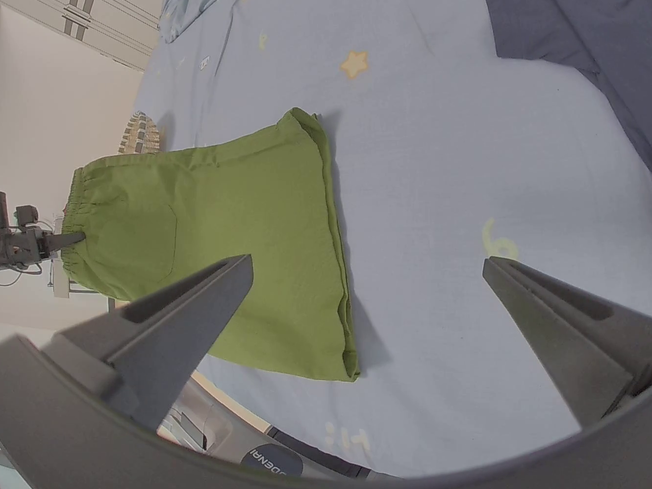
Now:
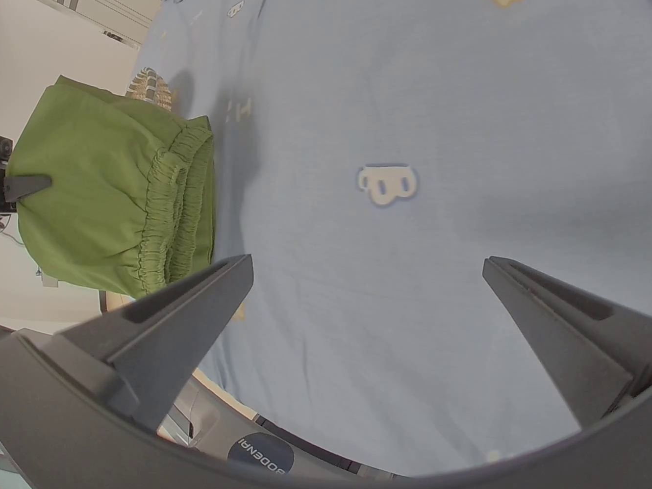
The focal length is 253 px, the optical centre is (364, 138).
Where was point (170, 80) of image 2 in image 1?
[159, 120]
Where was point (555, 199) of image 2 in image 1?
[355, 235]
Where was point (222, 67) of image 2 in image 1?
[192, 115]
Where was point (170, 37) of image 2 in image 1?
[162, 77]
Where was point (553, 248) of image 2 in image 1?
[352, 270]
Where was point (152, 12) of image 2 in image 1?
[152, 42]
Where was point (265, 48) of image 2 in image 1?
[217, 104]
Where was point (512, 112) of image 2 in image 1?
[337, 167]
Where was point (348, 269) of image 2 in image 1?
hidden
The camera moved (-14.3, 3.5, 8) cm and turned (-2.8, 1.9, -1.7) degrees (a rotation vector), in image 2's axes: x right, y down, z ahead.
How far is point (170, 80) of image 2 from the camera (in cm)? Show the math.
In image 1: (159, 120)
Lens distortion: too large to triangulate
Depth by eye ≈ 49.6 cm
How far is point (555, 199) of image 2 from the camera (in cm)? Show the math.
In image 1: (355, 235)
Lens distortion: too large to triangulate
Depth by eye ≈ 14.0 cm
